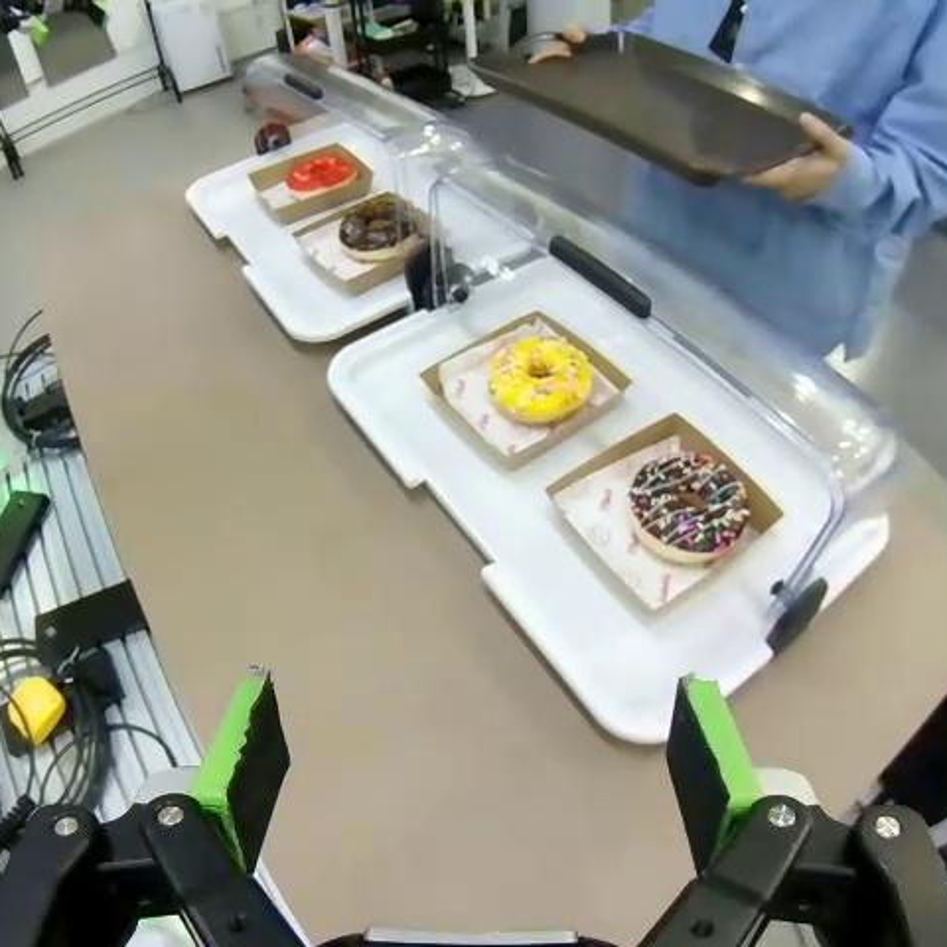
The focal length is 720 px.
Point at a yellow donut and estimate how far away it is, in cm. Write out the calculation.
Location: (539, 375)
Edge pixels: (490, 380), (590, 380)
Size in pixels = 590 - 490 = 100 px
Physical size ≈ 8.9 cm
Distance from the camera = focal length · physical size / size in pixels = 720 · 8.9 / 100 = 64.1 cm
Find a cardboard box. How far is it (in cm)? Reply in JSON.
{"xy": [271, 176], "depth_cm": 92.6}
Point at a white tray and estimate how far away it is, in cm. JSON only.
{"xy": [622, 655], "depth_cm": 48.7}
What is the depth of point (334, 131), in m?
1.001
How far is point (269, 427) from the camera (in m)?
0.661
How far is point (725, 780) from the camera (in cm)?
9.9
